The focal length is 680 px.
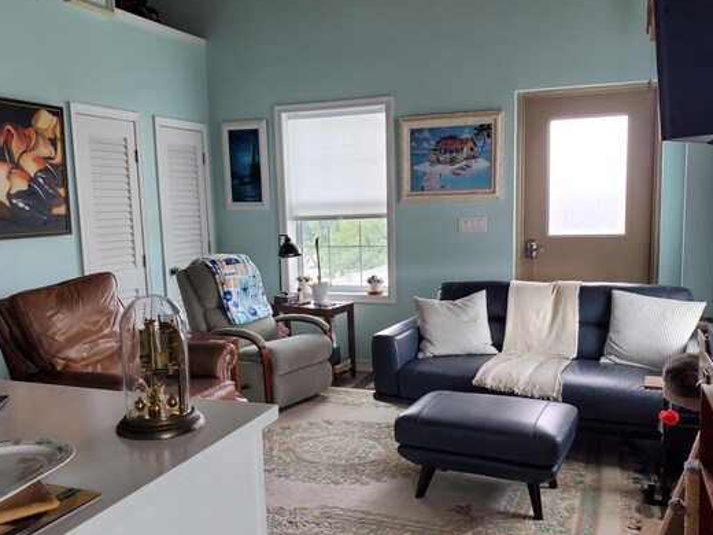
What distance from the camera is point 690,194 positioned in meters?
4.32

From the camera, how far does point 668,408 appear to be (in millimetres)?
3104

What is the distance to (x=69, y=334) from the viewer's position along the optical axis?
3197 millimetres

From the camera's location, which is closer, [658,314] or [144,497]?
[144,497]

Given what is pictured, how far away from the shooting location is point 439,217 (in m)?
5.16

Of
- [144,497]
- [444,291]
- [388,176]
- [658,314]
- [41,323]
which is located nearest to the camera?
[144,497]

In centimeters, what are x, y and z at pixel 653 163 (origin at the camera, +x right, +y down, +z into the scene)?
(203, -71, 470)

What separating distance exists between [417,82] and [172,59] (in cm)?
192

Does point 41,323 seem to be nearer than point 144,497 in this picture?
No

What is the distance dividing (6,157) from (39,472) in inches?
130

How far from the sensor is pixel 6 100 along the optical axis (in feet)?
12.7

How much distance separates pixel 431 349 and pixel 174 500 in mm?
2956

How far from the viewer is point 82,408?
1.55 meters

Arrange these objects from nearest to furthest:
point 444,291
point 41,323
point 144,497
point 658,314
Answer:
point 144,497 → point 41,323 → point 658,314 → point 444,291

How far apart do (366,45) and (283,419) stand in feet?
9.49

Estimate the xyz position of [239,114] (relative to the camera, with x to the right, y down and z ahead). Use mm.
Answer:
(-980, -1276, 5664)

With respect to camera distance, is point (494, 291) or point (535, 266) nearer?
point (494, 291)

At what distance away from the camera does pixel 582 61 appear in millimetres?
4684

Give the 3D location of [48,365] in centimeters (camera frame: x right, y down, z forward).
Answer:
(-142, 45, 308)

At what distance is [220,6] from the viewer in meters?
5.62

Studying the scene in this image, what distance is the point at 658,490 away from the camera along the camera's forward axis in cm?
300

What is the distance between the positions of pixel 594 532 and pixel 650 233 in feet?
8.80

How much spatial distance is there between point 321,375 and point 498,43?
8.72 ft
